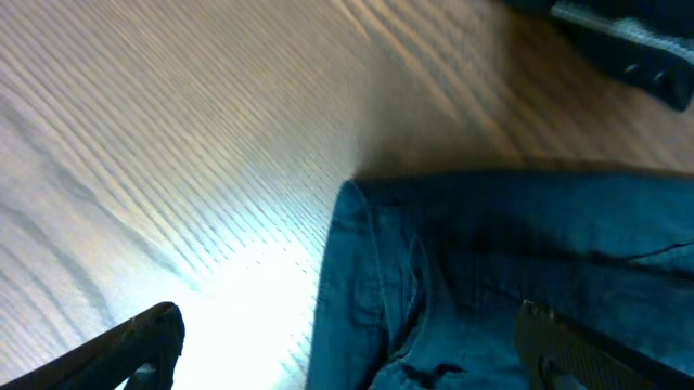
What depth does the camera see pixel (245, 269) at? approx. 219 mm
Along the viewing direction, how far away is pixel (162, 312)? approx. 86 mm
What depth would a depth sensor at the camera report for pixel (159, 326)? approx. 85 mm
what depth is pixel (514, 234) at approx. 203 mm
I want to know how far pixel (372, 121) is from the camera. approx. 212 mm
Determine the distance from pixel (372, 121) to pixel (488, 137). approx. 69 mm
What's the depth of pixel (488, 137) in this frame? approx. 207 mm
